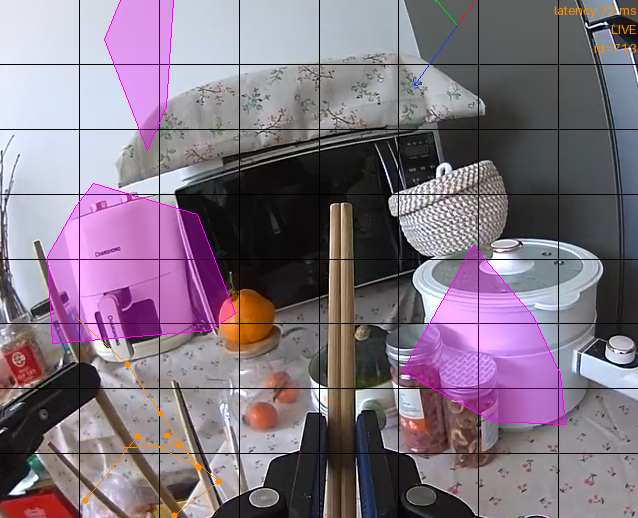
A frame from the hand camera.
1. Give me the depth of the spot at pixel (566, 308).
approx. 29.3 centimetres
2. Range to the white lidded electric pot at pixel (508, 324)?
approx. 33.2 centimetres
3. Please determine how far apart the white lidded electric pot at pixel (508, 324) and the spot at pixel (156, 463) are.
approx. 65.9 centimetres
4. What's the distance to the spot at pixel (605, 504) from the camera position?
approx. 22.8 centimetres
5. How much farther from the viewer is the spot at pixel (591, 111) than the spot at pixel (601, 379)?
approx. 15.0 centimetres
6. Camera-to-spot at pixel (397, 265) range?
approx. 66.0 centimetres
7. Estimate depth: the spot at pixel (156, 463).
approx. 61.0 centimetres
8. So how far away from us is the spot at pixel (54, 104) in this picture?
approx. 75.0 centimetres
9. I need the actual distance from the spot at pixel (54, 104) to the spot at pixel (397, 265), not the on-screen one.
approx. 92.2 centimetres
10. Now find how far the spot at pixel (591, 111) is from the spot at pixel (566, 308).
approx. 37.1 centimetres
